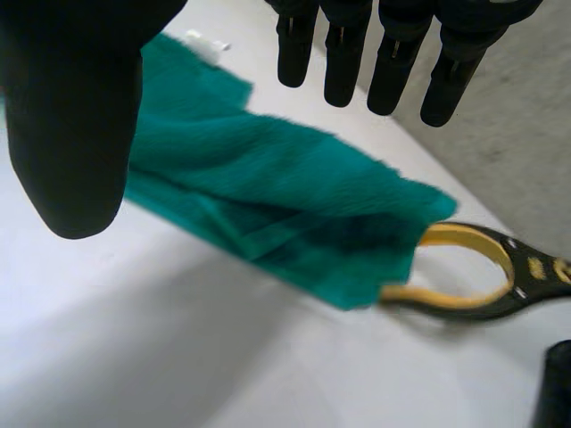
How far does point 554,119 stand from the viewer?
0.537 metres

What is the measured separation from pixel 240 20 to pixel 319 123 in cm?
27.3

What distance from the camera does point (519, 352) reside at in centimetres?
35.0

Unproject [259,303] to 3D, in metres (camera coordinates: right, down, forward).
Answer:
(-0.015, 0.061, 0.231)

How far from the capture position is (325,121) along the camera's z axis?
507mm

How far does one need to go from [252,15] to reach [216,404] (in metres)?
0.684

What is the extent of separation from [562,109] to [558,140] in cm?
4.7

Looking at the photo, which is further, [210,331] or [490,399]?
[490,399]

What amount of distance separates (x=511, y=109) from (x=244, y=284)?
56.2 cm

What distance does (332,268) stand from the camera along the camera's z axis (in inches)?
11.17

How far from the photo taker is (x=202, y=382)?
0.182m

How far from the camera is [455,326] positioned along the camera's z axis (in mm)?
322

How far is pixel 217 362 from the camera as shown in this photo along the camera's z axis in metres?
0.192

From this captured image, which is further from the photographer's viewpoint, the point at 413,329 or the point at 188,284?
the point at 413,329

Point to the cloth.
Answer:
(277,205)

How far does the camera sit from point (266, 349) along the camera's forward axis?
211 mm

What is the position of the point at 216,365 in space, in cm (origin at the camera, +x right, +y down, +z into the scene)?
(-3.6, 8.4, 19.1)

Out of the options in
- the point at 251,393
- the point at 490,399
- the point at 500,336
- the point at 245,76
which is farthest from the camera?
the point at 245,76
